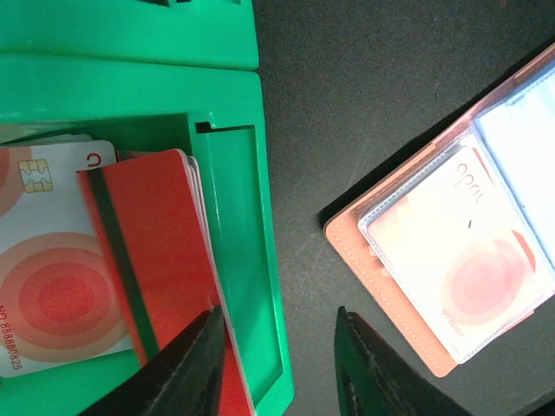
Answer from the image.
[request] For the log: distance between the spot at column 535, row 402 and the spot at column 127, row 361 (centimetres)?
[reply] 21.5 cm
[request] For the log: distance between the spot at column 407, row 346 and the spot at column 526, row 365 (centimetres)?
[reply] 7.3 cm
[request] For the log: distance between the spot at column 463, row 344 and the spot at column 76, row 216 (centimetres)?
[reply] 17.7 cm
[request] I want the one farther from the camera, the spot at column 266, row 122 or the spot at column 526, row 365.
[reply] The spot at column 526, row 365
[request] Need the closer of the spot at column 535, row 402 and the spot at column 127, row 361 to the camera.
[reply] The spot at column 127, row 361
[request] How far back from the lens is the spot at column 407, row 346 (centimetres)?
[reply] 16.7 cm
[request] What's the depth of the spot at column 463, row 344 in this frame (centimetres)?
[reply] 16.0 cm
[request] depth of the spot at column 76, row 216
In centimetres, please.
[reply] 12.3 cm
